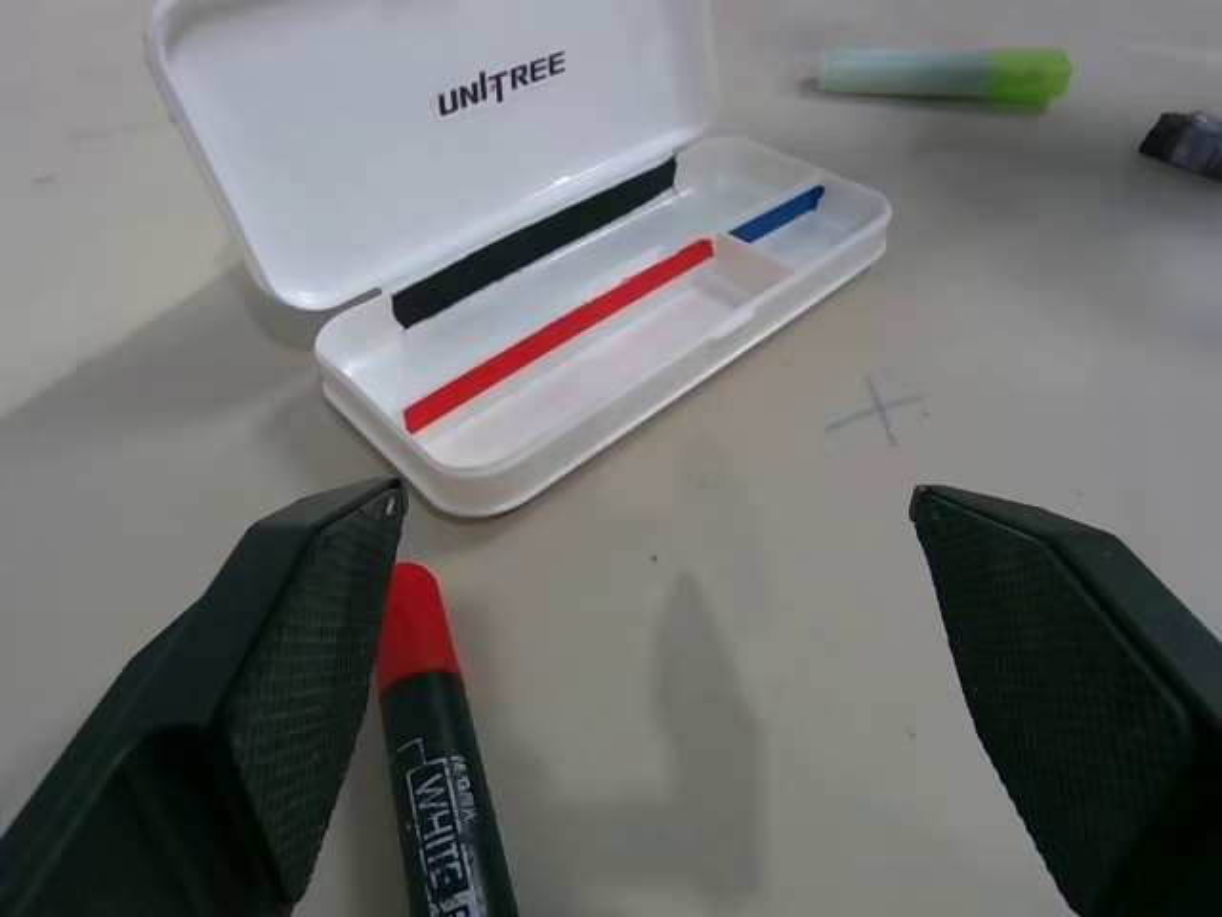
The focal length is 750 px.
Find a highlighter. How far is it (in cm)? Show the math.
Position in the image: (946, 75)
Edges: (820, 77), (1070, 77)
Span in pixels = 1070 - 820 = 250 px
Real span ≈ 10.5 cm
Depth = focal length × real span / span in pixels = 750 × 10.5 / 250 = 31.5 cm
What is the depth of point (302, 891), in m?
0.069
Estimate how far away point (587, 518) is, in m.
0.187
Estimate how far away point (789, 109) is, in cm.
33.4
